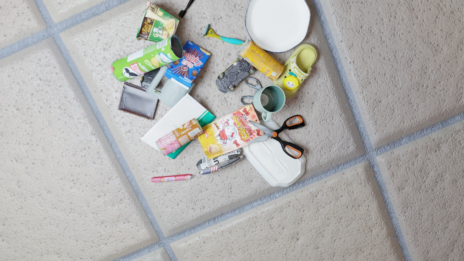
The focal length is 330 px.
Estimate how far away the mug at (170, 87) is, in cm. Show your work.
Endpoints: (158, 72), (189, 92)
True size ≈ 11.8 cm
Size in the image = √((189 - 158)² + (92 - 72)²) = 37 px
Depth = focal length · true size / size in the image = 330 · 11.8 / 37 = 105.2 cm
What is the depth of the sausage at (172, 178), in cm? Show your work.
Endpoints: (150, 180), (193, 176)
True size ≈ 14.6 cm
Size in the image = √((193 - 150)² + (180 - 176)²) = 43 px
Depth = focal length · true size / size in the image = 330 · 14.6 / 43 = 112.0 cm
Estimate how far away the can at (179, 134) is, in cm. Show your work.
Endpoints: (159, 149), (199, 124)
True size ≈ 15.0 cm
Size in the image = √((199 - 159)² + (149 - 124)²) = 47 px
Depth = focal length · true size / size in the image = 330 · 15.0 / 47 = 105.3 cm
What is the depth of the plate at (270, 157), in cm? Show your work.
Endpoints: (260, 121), (304, 172)
True size ≈ 23.2 cm
Size in the image = √((304 - 260)² + (172 - 121)²) = 67 px
Depth = focal length · true size / size in the image = 330 · 23.2 / 67 = 114.3 cm
